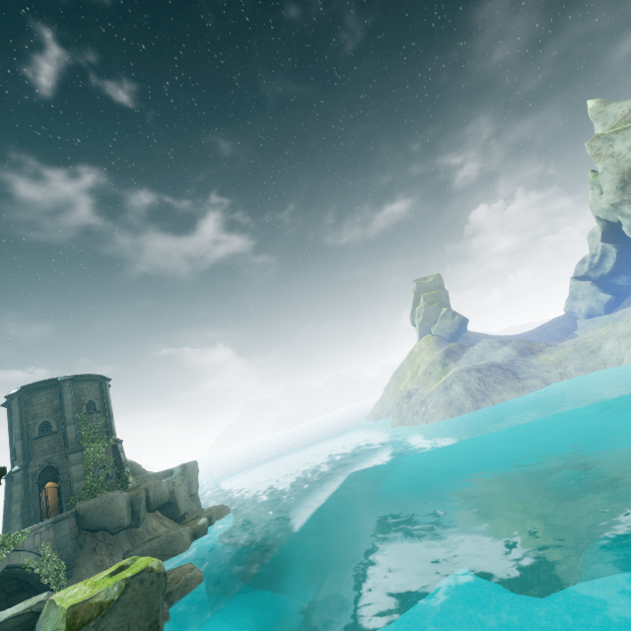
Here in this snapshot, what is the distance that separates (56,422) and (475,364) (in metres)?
43.6

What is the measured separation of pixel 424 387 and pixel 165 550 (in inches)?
1361

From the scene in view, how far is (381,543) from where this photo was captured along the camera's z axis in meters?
28.4

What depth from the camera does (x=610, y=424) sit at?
78.1 ft

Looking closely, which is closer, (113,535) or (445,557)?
(113,535)

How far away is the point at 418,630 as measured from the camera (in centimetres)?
831

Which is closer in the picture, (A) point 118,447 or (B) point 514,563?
(B) point 514,563

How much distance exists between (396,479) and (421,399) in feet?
40.3

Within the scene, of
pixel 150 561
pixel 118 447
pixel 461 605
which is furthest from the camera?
pixel 118 447

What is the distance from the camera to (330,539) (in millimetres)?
32406

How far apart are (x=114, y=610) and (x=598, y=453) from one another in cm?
3030

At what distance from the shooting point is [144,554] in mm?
20547

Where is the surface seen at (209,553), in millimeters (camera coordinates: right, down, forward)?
(-8178, 18372, 24344)

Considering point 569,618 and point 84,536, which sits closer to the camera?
point 569,618

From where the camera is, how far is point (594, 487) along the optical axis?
20062 mm

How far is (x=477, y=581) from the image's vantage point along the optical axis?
966 cm

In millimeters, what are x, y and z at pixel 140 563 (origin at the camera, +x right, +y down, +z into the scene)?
(-6362, 9014, 11469)

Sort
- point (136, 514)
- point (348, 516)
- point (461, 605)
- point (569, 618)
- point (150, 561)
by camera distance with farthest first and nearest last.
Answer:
point (348, 516) > point (136, 514) > point (150, 561) > point (461, 605) > point (569, 618)

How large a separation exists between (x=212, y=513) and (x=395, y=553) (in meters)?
15.8

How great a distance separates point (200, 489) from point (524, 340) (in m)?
77.2

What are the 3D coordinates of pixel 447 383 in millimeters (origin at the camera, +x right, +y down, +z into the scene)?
(16479, 8455, 39500)

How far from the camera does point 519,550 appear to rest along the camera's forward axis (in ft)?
68.4

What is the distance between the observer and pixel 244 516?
5531 centimetres
